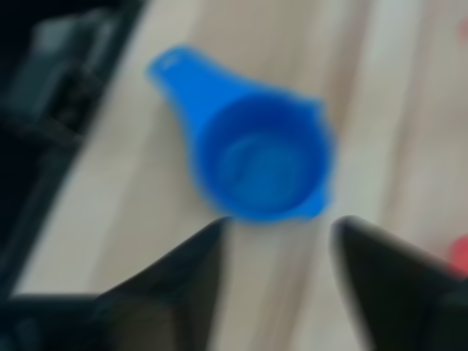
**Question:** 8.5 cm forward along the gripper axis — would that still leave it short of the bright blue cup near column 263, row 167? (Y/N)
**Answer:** Y

